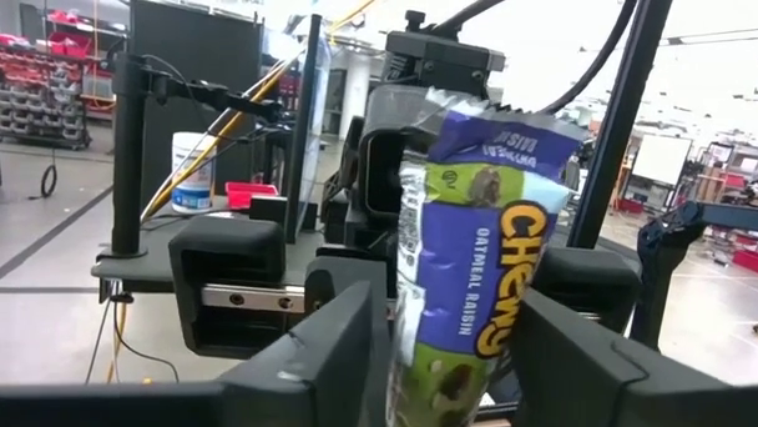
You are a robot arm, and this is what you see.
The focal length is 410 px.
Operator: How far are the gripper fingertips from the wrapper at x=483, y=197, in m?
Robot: Distance is 0.044 m.
